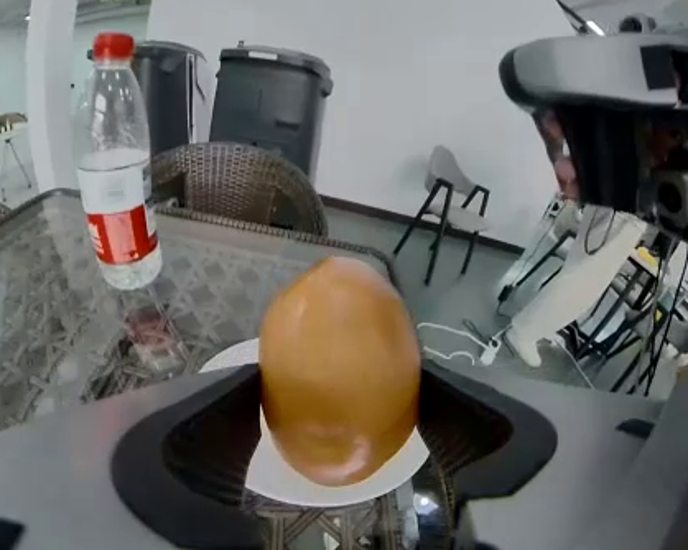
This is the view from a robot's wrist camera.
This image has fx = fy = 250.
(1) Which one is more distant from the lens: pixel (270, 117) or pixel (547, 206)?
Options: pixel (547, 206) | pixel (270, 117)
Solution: pixel (547, 206)
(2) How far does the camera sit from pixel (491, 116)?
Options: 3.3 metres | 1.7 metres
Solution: 1.7 metres
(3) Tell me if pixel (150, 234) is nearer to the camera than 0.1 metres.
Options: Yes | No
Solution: No
